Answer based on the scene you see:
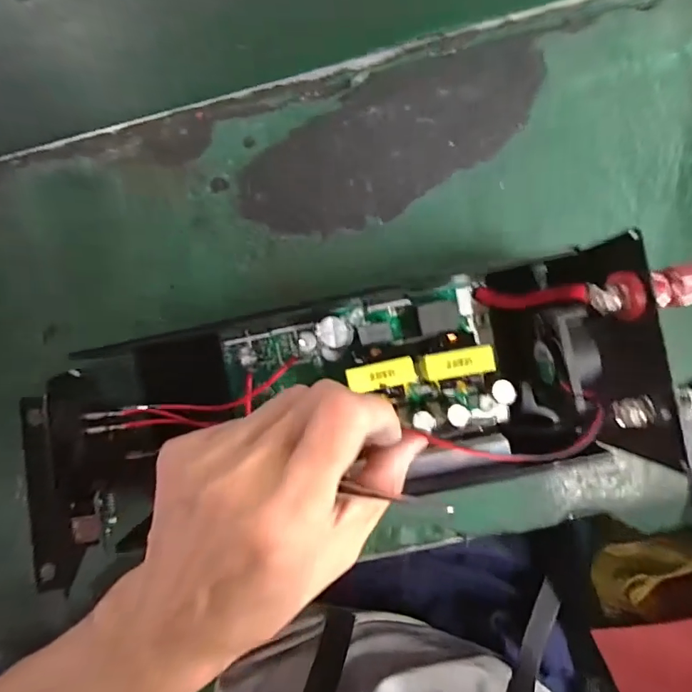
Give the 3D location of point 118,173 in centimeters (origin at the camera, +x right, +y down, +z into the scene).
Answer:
(-12.8, -9.7, 27.0)

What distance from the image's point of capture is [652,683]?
90.5cm

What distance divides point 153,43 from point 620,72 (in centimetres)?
102.2

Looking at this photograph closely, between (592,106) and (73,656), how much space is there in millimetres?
367

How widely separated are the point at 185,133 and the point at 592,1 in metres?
0.24

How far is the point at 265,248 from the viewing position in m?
0.28

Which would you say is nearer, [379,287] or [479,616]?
[379,287]

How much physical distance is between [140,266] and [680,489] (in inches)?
13.30

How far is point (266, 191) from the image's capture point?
10.75 inches

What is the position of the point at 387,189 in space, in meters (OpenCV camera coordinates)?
(0.023, -0.089, 0.268)

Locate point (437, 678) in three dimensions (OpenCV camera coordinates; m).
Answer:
(0.073, 0.265, 0.356)

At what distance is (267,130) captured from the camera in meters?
0.27

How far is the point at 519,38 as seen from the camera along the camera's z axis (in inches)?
10.27

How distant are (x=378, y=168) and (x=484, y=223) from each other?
0.221ft

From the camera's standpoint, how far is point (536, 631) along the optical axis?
0.38 m

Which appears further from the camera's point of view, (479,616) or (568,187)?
(479,616)

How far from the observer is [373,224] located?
10.68 inches

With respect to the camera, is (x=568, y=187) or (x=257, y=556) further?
(x=568, y=187)

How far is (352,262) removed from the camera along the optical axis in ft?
0.90

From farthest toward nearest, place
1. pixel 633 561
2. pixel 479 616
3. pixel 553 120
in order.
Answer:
pixel 633 561 > pixel 479 616 > pixel 553 120

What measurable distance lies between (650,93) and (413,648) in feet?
1.38

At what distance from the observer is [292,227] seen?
0.27 m

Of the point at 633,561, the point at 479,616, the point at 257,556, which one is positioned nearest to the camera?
the point at 257,556
